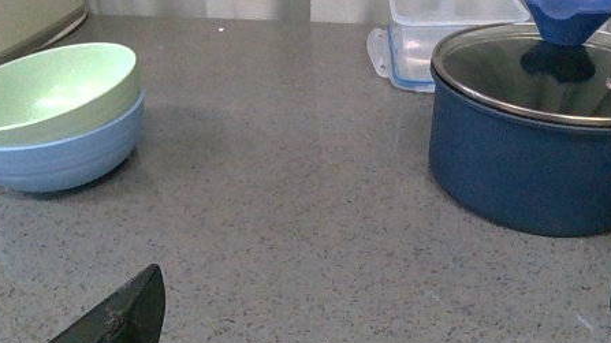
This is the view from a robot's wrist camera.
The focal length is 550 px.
Tell the distance of the fingers tips to the blue bowl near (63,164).
My estimate: 0.310 m.
